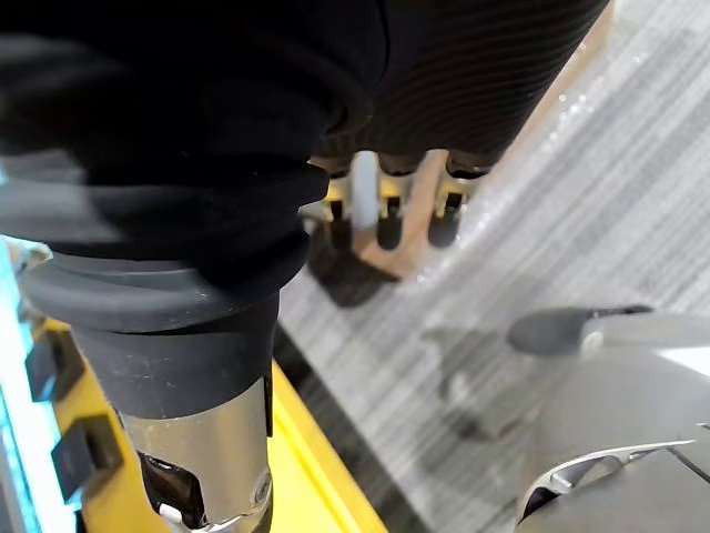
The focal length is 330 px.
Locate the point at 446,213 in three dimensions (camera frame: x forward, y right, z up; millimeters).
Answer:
(167, 49, 34)

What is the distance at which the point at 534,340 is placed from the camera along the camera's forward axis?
1.656ft

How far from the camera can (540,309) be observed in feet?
1.661

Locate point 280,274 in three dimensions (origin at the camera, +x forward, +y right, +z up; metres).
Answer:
(0.067, -0.013, 0.001)

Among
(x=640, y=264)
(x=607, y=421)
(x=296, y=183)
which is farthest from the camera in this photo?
(x=640, y=264)

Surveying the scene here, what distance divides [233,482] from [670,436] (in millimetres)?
179

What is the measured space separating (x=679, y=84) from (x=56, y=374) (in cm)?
116.3

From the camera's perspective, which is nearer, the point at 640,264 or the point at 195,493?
the point at 195,493

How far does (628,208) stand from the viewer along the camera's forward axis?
476 millimetres

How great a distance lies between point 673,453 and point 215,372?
17.8 cm

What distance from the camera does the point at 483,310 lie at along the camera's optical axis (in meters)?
0.539

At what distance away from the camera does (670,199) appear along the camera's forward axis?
458 millimetres

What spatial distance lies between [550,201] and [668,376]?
403 millimetres

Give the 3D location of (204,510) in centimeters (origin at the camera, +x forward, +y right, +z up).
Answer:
(8.5, -3.6, -5.8)

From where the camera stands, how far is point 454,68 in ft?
0.220

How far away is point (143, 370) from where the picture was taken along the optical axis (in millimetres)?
65

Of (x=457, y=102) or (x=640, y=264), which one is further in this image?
(x=640, y=264)

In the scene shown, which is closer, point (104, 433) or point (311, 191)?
point (311, 191)

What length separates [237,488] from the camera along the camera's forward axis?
0.088 m

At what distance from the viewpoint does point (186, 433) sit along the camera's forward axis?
75 mm

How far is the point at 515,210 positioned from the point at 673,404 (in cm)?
42.9

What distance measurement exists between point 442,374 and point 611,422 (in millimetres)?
402

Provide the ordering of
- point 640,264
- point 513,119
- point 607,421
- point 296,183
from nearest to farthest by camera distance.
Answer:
1. point 296,183
2. point 513,119
3. point 607,421
4. point 640,264
